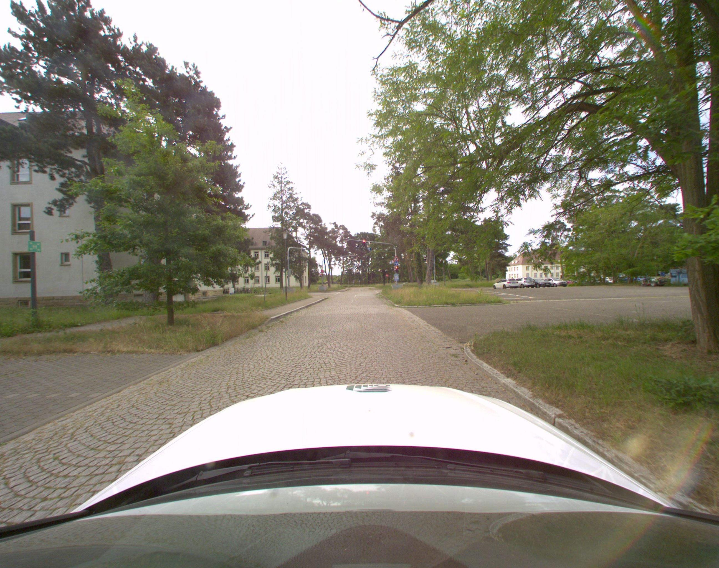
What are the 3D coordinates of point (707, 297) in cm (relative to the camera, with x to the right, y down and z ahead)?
(536, 23, 421)

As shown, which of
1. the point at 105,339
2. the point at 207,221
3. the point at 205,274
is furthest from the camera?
the point at 207,221

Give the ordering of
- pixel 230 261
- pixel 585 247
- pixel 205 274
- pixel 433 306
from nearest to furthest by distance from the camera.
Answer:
pixel 205 274 < pixel 230 261 < pixel 433 306 < pixel 585 247

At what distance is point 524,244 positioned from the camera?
7.12m

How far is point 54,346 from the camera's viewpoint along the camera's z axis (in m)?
6.74

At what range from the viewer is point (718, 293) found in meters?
3.88

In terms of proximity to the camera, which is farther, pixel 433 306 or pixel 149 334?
pixel 433 306

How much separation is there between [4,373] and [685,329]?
40.9ft

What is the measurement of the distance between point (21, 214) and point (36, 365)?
962 inches

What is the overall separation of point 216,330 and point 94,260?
18.9 metres

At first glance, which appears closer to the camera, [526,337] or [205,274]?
[526,337]

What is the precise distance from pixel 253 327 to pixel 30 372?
5307mm

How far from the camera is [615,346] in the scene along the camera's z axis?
4978 millimetres

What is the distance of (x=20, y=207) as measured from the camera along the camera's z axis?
19.3 meters

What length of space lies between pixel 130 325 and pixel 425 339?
1060 centimetres

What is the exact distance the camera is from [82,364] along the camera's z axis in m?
5.73

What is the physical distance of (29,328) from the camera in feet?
30.5

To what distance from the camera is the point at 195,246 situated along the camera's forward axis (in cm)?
929

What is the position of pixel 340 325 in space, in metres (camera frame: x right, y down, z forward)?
(-0.83, 1.49, 9.39)

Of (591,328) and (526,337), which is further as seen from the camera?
(591,328)

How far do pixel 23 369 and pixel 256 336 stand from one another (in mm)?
4563

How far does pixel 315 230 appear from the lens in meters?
53.9

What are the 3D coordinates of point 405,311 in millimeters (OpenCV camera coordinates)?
(2233, 1527, 14479)
